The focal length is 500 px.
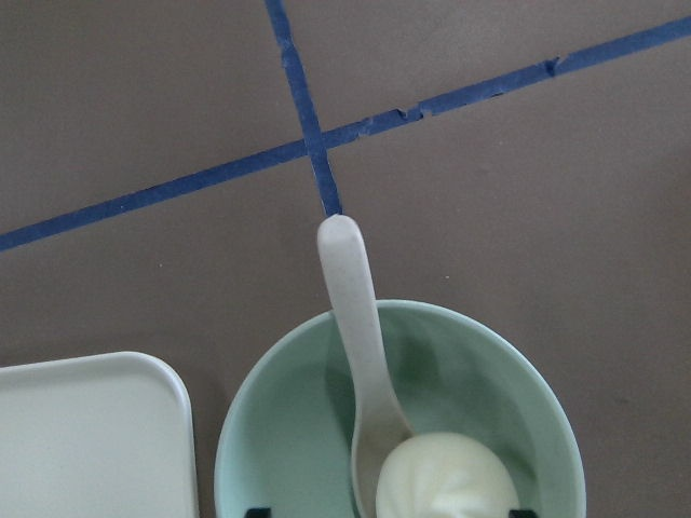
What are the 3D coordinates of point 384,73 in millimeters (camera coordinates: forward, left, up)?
(270, -21, 99)

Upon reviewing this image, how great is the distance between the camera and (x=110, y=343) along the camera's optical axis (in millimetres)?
271

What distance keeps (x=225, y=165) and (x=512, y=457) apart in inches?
8.06

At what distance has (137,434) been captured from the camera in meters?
0.259

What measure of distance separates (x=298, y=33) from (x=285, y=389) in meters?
0.195

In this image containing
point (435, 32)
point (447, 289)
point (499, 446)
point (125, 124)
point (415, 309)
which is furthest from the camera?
point (125, 124)

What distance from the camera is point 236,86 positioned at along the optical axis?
0.282 metres

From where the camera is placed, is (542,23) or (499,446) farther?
(542,23)

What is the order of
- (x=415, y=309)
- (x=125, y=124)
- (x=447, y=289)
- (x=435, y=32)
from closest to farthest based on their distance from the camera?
(x=415, y=309)
(x=447, y=289)
(x=435, y=32)
(x=125, y=124)

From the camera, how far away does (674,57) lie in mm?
249

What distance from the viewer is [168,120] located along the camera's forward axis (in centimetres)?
28.6

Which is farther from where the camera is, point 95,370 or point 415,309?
point 95,370

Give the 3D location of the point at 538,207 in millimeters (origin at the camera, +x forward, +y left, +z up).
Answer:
(248, -95, 25)

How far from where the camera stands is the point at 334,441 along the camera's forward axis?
0.234 m

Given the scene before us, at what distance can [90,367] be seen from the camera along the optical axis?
26.6cm

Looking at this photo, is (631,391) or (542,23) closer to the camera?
(631,391)

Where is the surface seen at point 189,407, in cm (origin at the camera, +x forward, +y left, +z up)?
(25.3, 8.0, -7.6)

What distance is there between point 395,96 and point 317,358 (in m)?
0.145

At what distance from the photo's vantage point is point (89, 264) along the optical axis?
0.919 feet

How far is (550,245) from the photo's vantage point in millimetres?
245

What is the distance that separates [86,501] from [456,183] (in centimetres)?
25.2

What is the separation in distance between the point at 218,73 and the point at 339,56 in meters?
0.070
